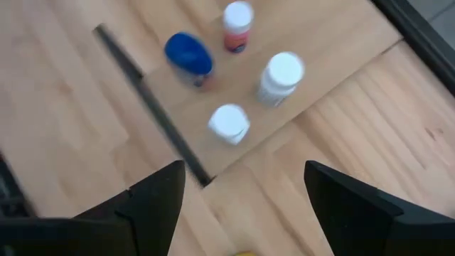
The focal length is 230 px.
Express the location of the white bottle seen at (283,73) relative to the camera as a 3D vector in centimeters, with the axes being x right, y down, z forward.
(6.9, -6.8, 27.8)

